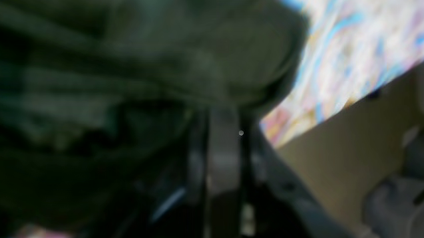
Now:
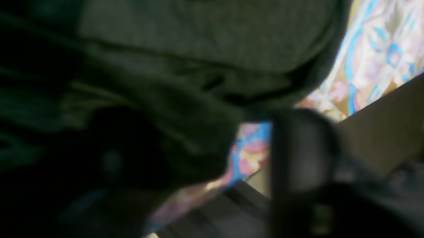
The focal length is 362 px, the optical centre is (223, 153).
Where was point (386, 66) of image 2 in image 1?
[345, 82]
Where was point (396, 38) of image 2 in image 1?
[352, 61]
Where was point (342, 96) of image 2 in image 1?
[311, 106]
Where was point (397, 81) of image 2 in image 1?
[356, 95]
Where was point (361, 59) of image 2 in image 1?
[324, 77]
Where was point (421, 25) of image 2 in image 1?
[371, 51]
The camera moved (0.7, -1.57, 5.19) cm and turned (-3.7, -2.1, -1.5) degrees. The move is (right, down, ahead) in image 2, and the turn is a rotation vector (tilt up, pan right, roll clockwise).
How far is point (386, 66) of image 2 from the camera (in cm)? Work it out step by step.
In image 1: (345, 82)
Lens distortion: small
Corrected for the turn = (345, 82) rotated by (3.7, 2.1, 1.5) degrees = (364, 60)
Shift in x = 364 − 386 = -22 px
Pixels from centre = 364 − 223 = 141 px
Depth = (focal length × move right − pixels from centre × move ahead) / shift = (362 × 0.7 − 141 × 5.19) / (-22) = (253.4 − 731.79) / (-22) = -478.39 / (-22) = 21.7 cm
